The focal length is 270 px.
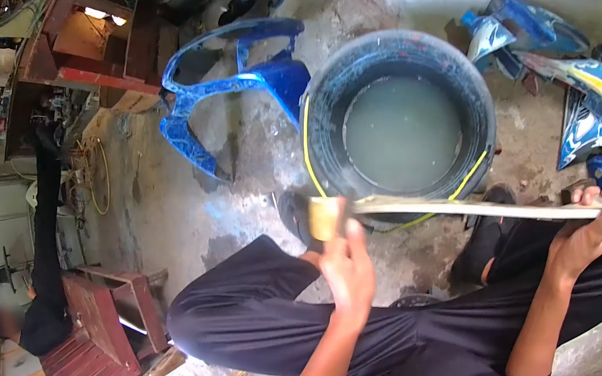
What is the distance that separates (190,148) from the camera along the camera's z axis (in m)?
0.70

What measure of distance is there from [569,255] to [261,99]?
32.82 inches

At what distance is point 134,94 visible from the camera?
761 millimetres

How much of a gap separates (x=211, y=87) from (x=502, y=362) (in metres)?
0.74

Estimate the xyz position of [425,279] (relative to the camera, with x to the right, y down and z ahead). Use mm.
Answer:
(334, 246, 628)

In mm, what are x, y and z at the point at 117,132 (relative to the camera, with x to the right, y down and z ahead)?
(-1091, -341, 1267)

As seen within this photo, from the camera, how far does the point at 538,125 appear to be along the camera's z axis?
453 millimetres

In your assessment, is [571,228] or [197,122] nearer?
[571,228]

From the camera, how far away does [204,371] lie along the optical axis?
109.5 centimetres

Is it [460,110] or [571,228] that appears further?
[460,110]

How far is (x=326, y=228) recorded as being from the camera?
1.255 ft

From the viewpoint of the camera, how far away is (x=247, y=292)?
42.5cm

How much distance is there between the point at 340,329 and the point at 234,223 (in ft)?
2.13

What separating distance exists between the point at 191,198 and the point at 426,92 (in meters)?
0.89

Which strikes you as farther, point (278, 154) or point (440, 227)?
point (278, 154)

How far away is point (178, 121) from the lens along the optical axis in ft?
2.05

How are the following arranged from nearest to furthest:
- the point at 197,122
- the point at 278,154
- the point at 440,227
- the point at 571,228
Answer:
1. the point at 571,228
2. the point at 440,227
3. the point at 278,154
4. the point at 197,122

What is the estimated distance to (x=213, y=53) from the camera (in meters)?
0.88

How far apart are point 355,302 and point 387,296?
0.43 m

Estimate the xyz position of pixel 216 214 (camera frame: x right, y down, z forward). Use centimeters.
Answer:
(-31.1, 9.3, 93.3)

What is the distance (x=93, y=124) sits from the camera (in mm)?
1435

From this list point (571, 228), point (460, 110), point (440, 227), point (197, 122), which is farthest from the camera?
point (197, 122)

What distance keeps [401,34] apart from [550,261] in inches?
15.89
